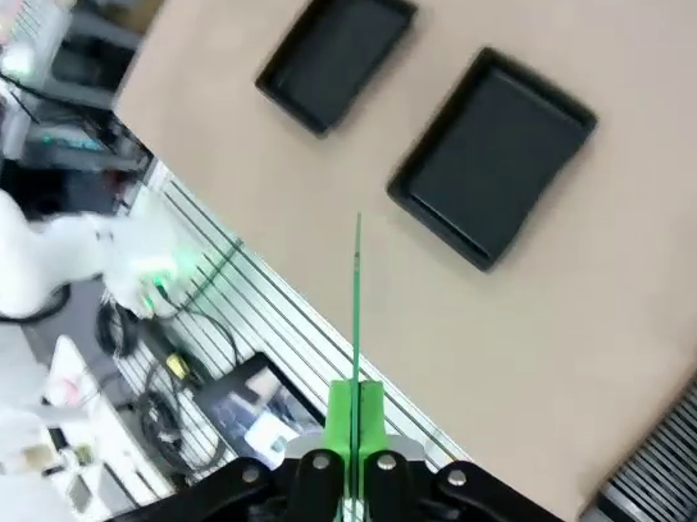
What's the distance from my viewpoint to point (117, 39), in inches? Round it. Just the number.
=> 58
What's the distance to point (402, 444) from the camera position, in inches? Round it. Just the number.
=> 5
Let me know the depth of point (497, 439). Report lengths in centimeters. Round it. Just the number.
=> 44
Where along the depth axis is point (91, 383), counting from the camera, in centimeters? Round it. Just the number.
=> 98
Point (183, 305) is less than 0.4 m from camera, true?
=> no
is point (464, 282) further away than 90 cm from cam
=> no
